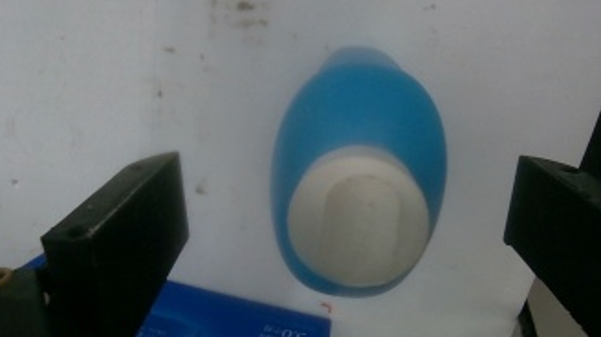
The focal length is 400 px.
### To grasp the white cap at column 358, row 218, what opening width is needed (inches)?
Maybe 1.2 inches.

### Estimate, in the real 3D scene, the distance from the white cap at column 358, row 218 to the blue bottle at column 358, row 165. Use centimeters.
I'd say 1.1 centimeters.

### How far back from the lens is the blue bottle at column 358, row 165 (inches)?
Roughly 3.4 inches.

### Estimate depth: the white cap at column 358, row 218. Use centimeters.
Estimated at 8.3 centimeters.

